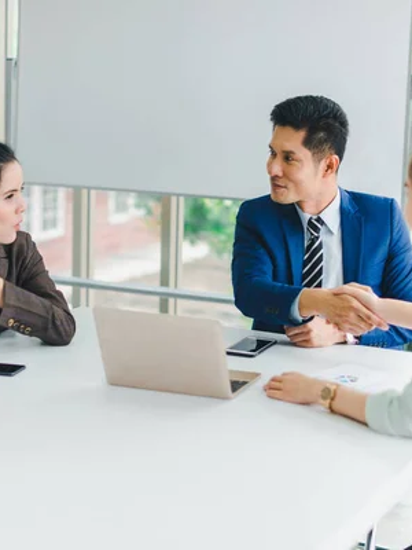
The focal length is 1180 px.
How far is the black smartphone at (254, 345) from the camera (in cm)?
309.8
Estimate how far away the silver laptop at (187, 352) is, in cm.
260.7
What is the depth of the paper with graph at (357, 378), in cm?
272.0
